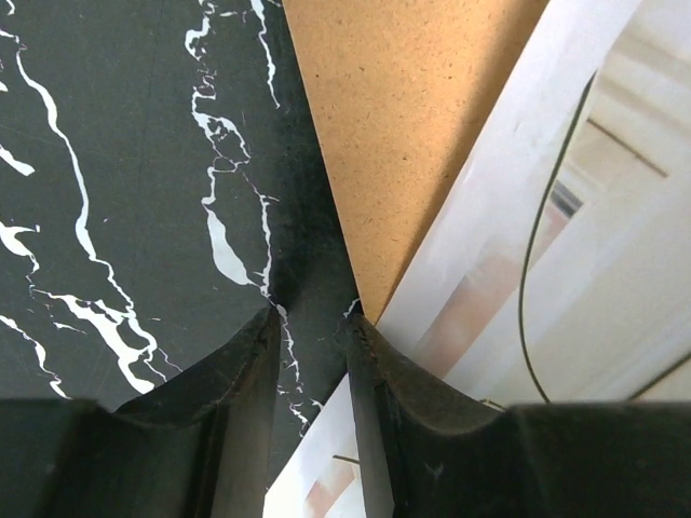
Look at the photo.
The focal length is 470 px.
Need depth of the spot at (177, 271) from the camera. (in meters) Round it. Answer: Approx. 0.14 m.
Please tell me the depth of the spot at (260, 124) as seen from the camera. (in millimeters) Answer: Approx. 116 mm.
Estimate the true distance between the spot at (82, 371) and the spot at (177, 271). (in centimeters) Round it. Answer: Approx. 7 cm.
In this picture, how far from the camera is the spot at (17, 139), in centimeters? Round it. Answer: Approx. 12 cm.
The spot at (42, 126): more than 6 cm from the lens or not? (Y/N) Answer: Y.
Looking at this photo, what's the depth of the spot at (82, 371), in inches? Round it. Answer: Approx. 7 in.
